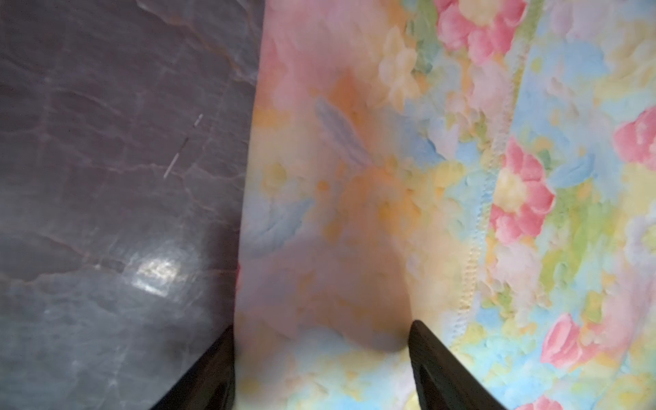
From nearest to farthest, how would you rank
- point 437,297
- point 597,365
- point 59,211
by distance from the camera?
point 59,211, point 437,297, point 597,365

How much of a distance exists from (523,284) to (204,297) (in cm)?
14.5

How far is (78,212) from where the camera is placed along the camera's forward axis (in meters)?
0.08

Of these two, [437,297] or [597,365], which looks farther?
[597,365]

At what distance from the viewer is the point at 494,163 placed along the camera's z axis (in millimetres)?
100

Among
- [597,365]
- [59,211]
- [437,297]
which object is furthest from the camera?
[597,365]

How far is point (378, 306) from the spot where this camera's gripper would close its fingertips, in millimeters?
24

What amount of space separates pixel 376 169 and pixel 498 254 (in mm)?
70

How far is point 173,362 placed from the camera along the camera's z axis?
9.3 centimetres

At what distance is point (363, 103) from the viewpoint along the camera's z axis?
8.7cm

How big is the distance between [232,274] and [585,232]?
169mm

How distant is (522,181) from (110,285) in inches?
6.77

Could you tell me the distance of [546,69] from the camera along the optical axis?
0.327 ft

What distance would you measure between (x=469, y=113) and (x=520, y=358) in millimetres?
117

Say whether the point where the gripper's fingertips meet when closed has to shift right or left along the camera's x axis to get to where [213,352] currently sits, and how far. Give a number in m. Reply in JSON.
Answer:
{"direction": "left", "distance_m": 0.037}

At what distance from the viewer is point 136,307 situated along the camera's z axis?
0.283 ft

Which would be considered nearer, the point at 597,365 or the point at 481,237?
the point at 481,237

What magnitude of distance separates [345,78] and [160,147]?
2.75 inches

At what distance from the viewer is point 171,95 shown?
0.257 feet

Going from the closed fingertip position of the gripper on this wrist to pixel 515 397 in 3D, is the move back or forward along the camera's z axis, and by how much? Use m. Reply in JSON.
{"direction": "forward", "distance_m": 0.026}

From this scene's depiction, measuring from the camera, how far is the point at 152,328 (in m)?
0.09

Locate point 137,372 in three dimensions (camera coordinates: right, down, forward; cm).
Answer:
(-7.4, 6.2, 9.0)

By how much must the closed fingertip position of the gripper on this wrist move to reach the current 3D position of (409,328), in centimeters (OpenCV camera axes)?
(3.7, 0.1, 0.5)

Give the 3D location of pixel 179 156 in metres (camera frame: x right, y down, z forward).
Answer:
(-0.052, -0.016, 0.082)

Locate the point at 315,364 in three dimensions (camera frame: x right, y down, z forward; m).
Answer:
(-0.004, 0.062, 0.094)

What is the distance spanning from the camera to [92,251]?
80 millimetres

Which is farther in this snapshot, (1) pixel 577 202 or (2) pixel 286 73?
(1) pixel 577 202
